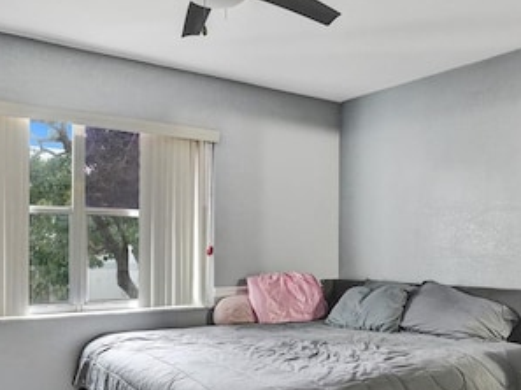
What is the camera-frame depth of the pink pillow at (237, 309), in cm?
405.1
